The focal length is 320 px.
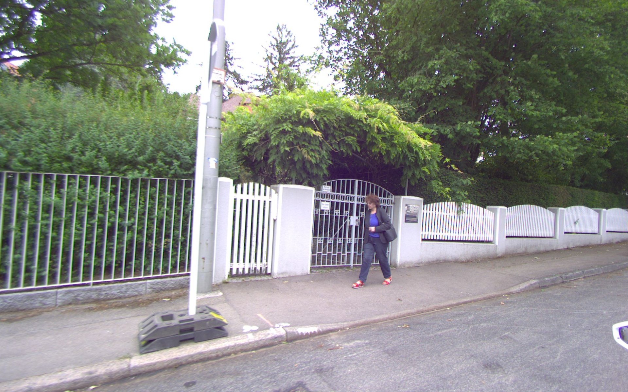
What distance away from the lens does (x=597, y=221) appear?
12.7m

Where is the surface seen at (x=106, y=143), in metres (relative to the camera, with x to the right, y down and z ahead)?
(-2.93, -0.73, 4.49)

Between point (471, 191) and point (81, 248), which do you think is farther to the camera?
point (471, 191)

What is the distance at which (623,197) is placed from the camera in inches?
601

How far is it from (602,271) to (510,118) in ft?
13.6

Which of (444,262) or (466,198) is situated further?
(466,198)

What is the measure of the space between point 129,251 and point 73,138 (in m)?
1.78

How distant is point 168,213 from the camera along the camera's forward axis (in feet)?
16.4

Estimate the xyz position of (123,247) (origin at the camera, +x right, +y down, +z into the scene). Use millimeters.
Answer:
(-2984, 737, 4983)

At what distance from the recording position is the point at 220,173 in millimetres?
5601

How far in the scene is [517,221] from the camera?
9.81 meters

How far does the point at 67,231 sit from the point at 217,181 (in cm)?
208

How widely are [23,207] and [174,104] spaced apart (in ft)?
7.72

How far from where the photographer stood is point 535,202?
10.9 m

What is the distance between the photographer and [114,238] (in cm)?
485

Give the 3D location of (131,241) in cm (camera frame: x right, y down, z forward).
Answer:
(-279, 62, 484)

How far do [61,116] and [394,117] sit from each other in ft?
16.5

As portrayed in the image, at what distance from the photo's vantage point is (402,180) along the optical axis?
286 inches

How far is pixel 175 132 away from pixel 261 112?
4.51 feet

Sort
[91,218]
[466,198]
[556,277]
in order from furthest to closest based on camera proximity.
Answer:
[466,198] → [556,277] → [91,218]

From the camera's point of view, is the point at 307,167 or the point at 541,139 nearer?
the point at 307,167

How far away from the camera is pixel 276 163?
222 inches

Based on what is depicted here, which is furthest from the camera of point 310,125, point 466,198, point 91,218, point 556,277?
point 466,198
